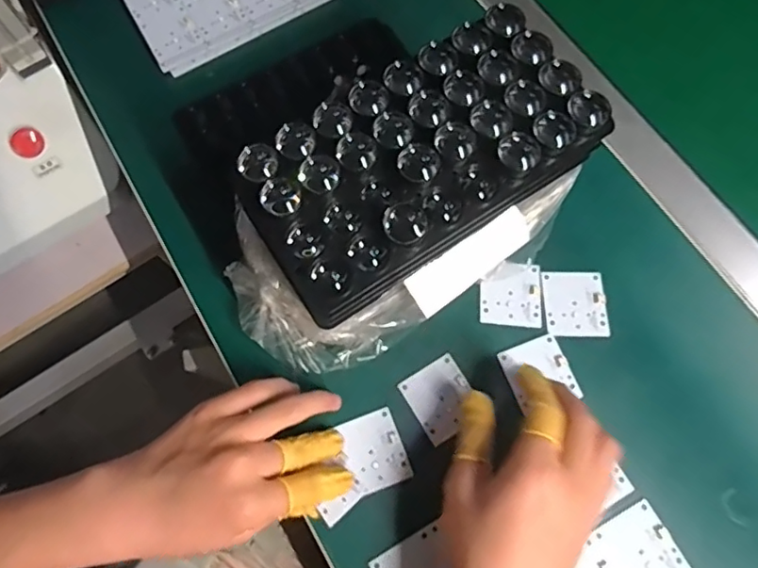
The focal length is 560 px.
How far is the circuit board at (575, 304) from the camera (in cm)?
42.0
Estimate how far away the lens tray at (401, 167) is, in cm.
32.3
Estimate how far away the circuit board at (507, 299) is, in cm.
42.2
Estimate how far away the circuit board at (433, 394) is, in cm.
39.6
